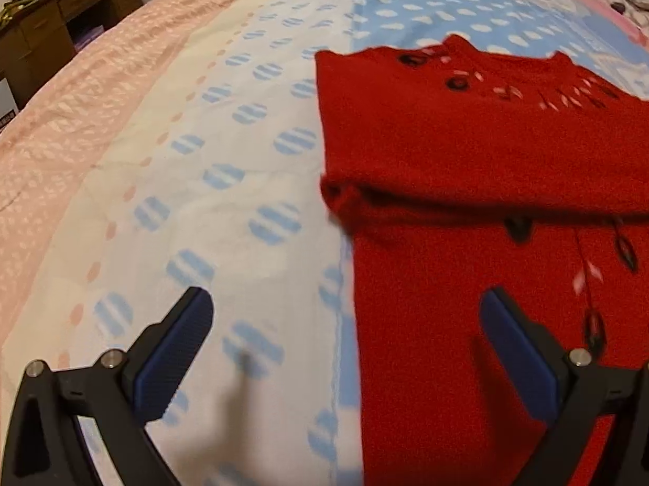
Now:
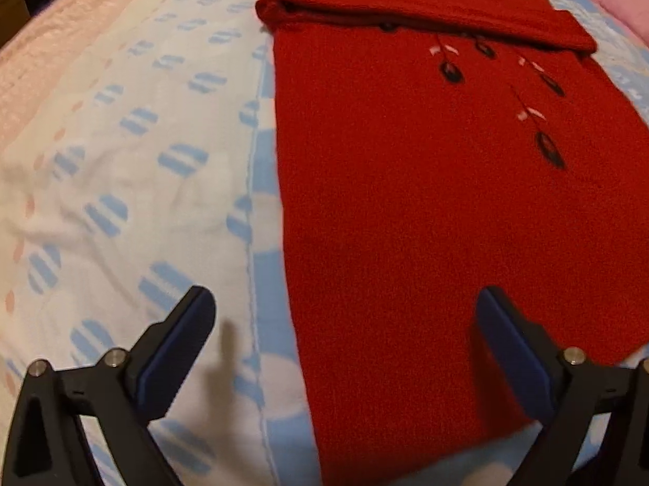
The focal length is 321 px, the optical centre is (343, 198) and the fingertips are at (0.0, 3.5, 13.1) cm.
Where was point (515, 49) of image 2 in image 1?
[648, 233]
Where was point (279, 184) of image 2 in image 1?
out of view
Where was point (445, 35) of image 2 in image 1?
[585, 228]
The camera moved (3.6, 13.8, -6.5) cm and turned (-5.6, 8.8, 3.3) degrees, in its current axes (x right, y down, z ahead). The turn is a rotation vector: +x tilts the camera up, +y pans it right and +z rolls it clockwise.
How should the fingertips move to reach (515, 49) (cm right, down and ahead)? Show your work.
Match in image 1: (648, 233)
Lens distortion: too large to triangulate
Estimated depth ~ 24.3 cm
Right of the camera ~ 15.9 cm
Down from the camera ~ -13.8 cm
Offset = (right, down, depth) - fingertips = (15.9, -13.8, 24.3) - (0.0, 3.5, 13.1) = (15.9, -17.3, 11.2) cm
Would closing now pinch that exact spot? no
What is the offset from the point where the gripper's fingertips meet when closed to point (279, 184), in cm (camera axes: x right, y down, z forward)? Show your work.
Match in image 1: out of view, so can't triangulate
Estimated depth ~ 14.8 cm
Right of the camera = (x - centre x) * depth / focal length = (279 - 343) * 14.8 / 321 = -3.0 cm
Down from the camera = (y - centre y) * depth / focal length = (184 - 198) * 14.8 / 321 = -0.6 cm
Offset = (right, down, depth) - fingertips = (-3.0, -0.6, 14.8) - (0.0, 3.5, 13.1) = (-3.0, -4.1, 1.7) cm
Would closing now pinch that exact spot? no
